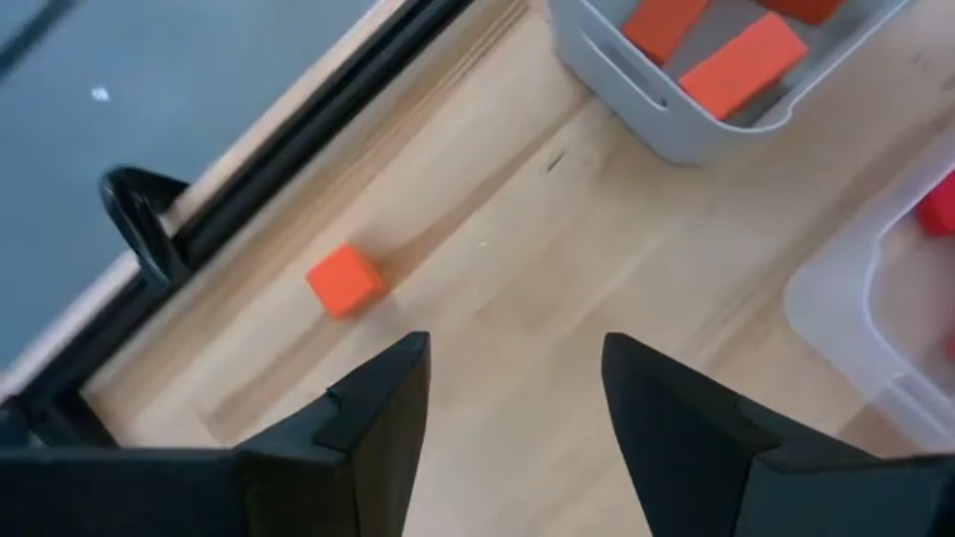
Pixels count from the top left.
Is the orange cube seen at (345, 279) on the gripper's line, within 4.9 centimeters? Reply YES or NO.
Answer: NO
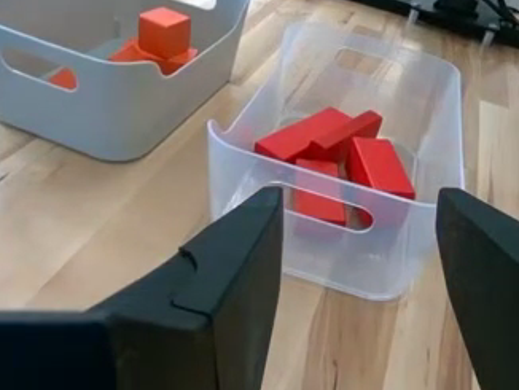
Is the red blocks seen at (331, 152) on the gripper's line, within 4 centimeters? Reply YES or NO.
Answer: NO
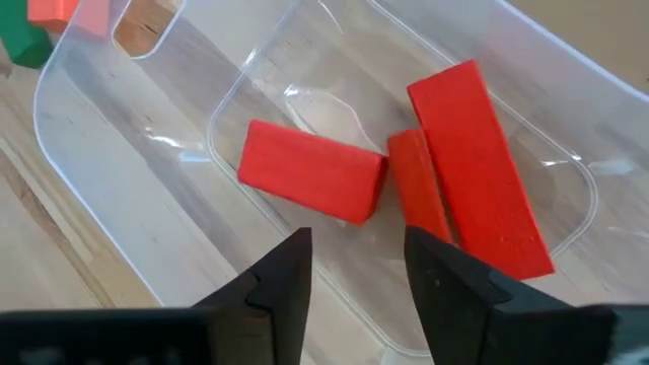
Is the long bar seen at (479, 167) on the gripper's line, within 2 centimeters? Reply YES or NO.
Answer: NO
